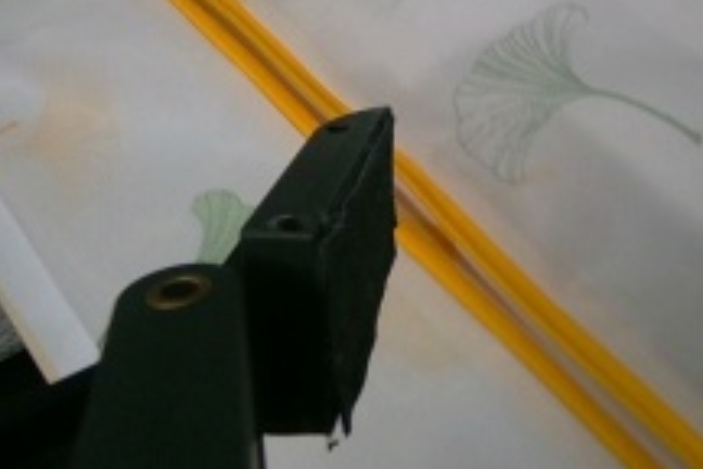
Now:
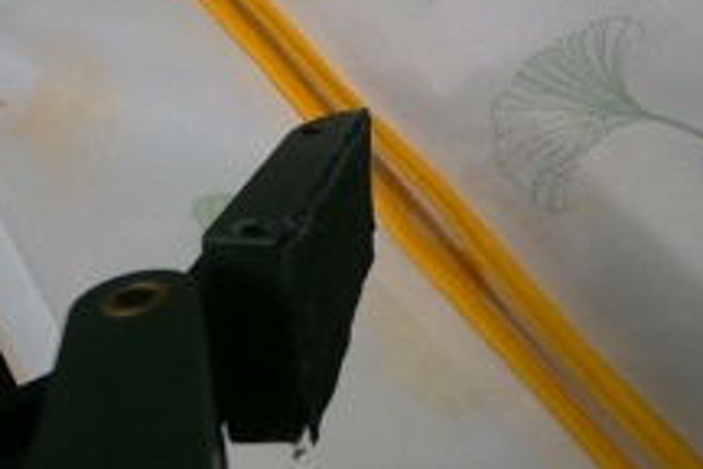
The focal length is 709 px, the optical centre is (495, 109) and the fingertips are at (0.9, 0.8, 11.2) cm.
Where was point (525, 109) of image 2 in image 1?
[483, 93]
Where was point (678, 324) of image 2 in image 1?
[627, 276]
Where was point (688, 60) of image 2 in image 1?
[626, 39]
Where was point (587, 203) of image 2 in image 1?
[542, 174]
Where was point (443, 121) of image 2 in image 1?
[411, 109]
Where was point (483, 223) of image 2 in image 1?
[451, 198]
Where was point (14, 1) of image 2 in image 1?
[17, 30]
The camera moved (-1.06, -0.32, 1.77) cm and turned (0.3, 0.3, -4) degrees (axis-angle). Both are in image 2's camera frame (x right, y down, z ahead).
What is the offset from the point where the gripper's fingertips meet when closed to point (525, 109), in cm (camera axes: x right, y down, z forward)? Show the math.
Match in image 1: (483, 93)
Lens distortion: small
Without the rotation = (483, 93) rotated by (-0.3, -0.3, 4) degrees = (480, 96)
Disparity in x = 480 - 525 = -45 px
Pixels from centre = 480 - 495 = -15 px
Depth = (focal length · move right - pixels from centre · move ahead) / disparity = (709 · (-1.06) - (-15) · 1.77) / (-45) = (-751.54 - (-26.55)) / (-45) = -724.99 / (-45) = 16.1 cm
Right of the camera = (x - centre x) · depth / focal length = (525 - 495) · 16.1 / 709 = 0.7 cm
Down from the camera = (y - centre y) · depth / focal length = (109 - 109) · 16.1 / 709 = 0.0 cm
From the fingertips = (right, down, depth) - fingertips = (0.7, 0.0, 16.1) - (0.9, 0.8, 11.2) = (-0.2, -0.8, 4.9) cm
If I closed now, would that point be between the fingertips? no
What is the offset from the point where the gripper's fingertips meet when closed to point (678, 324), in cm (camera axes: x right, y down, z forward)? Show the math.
Match in image 1: (627, 276)
Lens distortion: small
Without the rotation = (627, 276) rotated by (-0.3, -0.3, 4) degrees = (611, 288)
Disparity in x = 611 - 678 = -67 px
Pixels from centre = 611 - 495 = 116 px
Depth = (focal length · move right - pixels from centre · move ahead) / disparity = (709 · (-1.06) - 116 · 1.77) / (-67) = (-751.54 - 205.32) / (-67) = -956.86 / (-67) = 14.3 cm
Right of the camera = (x - centre x) · depth / focal length = (678 - 495) · 14.3 / 709 = 3.7 cm
Down from the camera = (y - centre y) · depth / focal length = (324 - 109) · 14.3 / 709 = 4.3 cm
From the fingertips = (right, down, depth) - fingertips = (3.7, 4.3, 14.3) - (0.9, 0.8, 11.2) = (2.8, 3.5, 3.1) cm
If I closed now, would that point be between the fingertips? no
